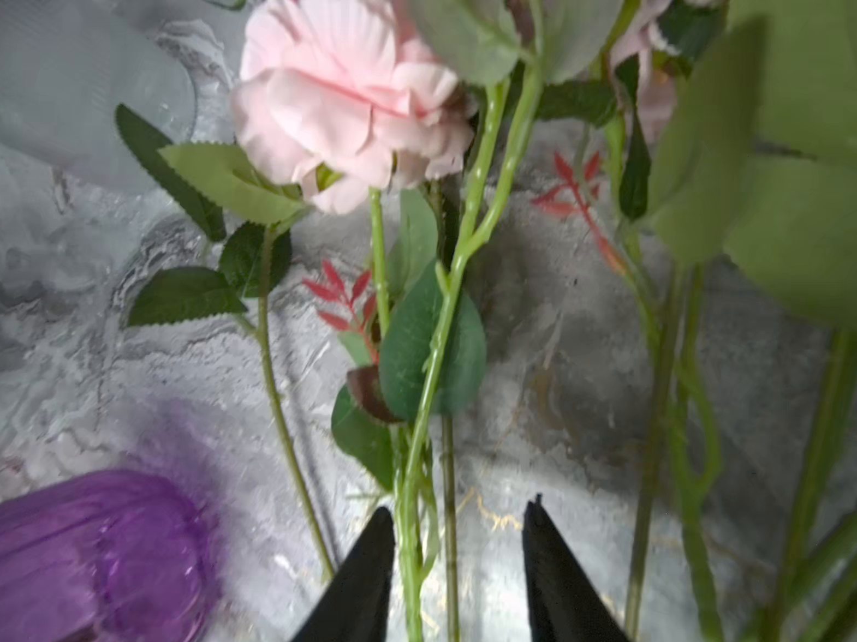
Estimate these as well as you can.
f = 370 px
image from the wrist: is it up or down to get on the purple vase down
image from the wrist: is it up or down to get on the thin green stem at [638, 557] down
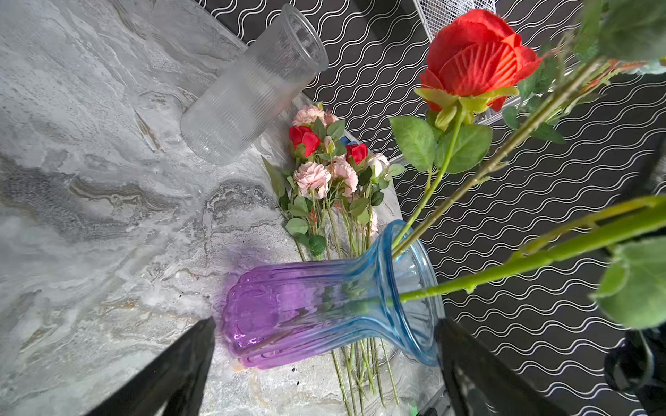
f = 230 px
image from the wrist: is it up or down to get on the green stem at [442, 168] up
